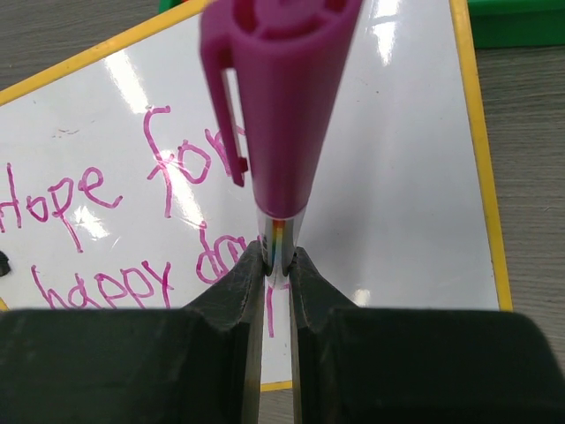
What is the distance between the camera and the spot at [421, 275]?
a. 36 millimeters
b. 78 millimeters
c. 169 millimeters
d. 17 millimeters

c

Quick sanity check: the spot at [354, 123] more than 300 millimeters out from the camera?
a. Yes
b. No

b

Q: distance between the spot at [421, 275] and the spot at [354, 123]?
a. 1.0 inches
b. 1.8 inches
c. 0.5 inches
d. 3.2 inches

d

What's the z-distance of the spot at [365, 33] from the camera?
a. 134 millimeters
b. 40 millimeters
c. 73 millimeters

a

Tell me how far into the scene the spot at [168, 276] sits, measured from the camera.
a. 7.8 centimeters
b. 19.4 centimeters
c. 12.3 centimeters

b

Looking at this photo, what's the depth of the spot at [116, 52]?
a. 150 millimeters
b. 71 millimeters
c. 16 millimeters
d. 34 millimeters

a

